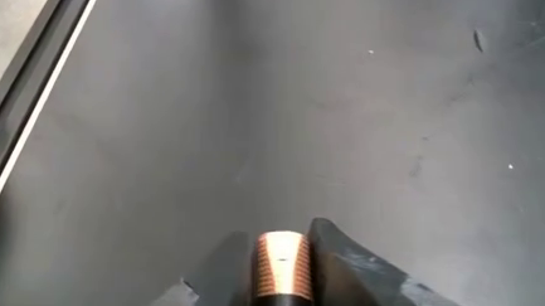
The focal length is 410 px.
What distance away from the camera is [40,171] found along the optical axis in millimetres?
96

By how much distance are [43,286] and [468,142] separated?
98 mm

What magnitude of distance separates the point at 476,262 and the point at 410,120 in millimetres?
35

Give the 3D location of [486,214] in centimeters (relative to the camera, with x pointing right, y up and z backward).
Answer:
(4.3, -1.3, -8.6)

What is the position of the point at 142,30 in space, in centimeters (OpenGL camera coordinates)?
(-3.8, 3.6, -11.9)

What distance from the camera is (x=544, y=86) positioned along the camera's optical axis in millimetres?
102

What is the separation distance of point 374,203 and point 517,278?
3.0 cm

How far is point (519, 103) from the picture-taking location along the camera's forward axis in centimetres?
10.0

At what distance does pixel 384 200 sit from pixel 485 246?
21 millimetres

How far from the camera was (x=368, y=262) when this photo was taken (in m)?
0.080

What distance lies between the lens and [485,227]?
0.085 metres

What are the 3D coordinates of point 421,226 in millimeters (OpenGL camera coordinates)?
(30, -15, -85)

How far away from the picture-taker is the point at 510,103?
0.327 ft

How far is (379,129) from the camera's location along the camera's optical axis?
0.099 meters

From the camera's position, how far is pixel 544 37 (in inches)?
4.30

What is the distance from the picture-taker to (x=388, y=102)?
0.337ft
